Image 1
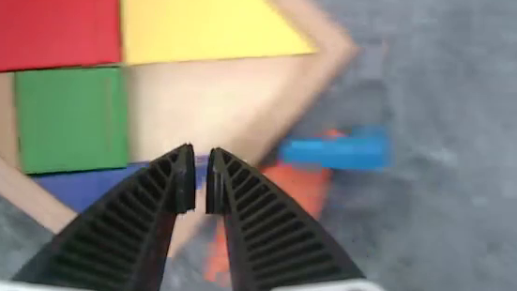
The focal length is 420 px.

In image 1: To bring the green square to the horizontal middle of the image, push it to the right.
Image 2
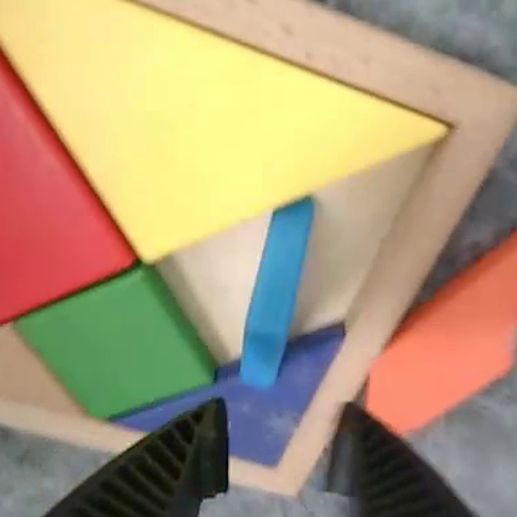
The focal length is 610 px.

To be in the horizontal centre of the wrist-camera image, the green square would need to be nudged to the right.
